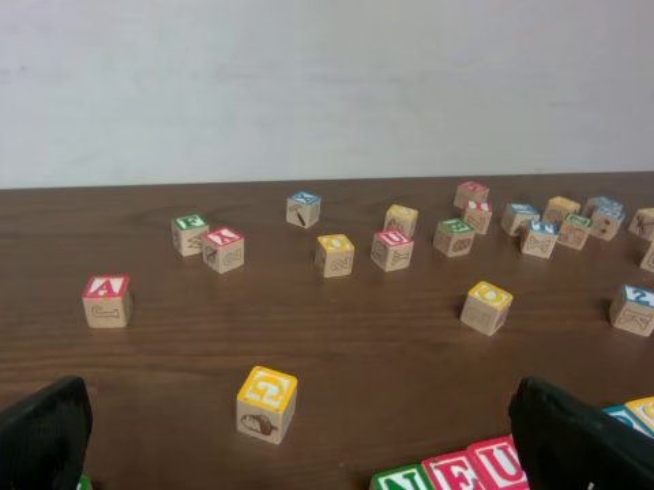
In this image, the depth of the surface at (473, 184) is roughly 60.6 cm.
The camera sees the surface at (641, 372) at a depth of 36.7 cm.
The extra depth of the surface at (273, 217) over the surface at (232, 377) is 22.2 cm.
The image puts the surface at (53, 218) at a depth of 47.9 cm.
